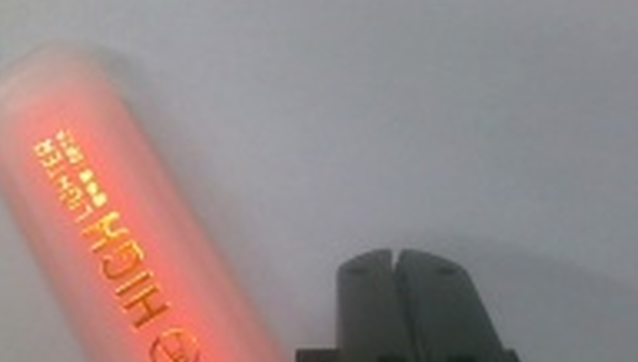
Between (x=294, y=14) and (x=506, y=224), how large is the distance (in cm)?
5.7

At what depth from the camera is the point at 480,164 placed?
124 mm

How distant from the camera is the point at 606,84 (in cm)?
12.8

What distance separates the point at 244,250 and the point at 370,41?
0.05 metres

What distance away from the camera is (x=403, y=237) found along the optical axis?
0.396ft

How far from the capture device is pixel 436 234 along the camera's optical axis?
12.0 centimetres

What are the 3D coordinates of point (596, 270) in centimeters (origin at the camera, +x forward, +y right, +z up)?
(11.4, 4.5, -1.4)

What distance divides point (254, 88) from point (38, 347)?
5.9 cm

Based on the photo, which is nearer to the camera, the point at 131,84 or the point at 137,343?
the point at 137,343

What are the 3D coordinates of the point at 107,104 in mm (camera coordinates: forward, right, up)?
(134, -38, 14)

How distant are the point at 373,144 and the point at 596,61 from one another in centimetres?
4.2

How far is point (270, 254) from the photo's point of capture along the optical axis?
4.82 inches

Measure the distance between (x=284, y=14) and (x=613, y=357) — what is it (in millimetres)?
85

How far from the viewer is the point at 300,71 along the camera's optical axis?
0.447ft

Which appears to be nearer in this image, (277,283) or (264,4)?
(277,283)

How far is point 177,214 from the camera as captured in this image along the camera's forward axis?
12.4cm

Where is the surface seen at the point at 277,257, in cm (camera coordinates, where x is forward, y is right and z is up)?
(12.2, -0.7, -1.3)

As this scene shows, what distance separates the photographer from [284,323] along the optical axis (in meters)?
0.12

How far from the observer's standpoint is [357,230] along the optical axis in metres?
0.12

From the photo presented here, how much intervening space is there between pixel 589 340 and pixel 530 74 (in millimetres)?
48
